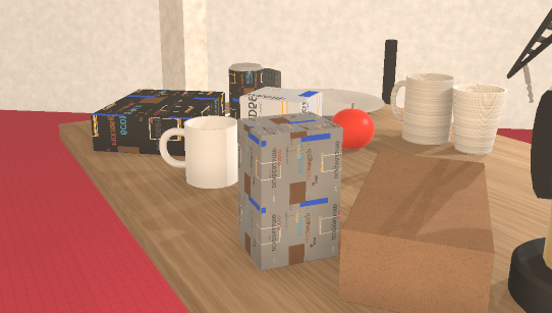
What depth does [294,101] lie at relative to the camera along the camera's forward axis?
0.586m

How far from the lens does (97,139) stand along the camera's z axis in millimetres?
825

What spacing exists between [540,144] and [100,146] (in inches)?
24.52

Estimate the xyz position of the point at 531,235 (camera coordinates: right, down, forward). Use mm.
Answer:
(267, 81, 586)

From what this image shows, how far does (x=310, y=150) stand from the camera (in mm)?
485

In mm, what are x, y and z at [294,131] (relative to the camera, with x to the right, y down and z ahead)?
(16, -23, 478)

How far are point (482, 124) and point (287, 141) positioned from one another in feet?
1.495

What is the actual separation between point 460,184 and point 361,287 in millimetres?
163

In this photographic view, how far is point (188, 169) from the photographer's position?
69.9 cm

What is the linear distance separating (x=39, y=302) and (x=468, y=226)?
5.973ft

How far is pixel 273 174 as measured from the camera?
478mm

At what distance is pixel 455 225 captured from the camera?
452 mm

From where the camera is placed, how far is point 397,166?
586 millimetres

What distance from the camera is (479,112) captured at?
81.0 centimetres

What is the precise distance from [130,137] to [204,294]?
41.2 centimetres

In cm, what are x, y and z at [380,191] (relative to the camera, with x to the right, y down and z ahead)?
(9.9, 3.2, 52.0)

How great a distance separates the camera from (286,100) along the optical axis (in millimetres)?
591
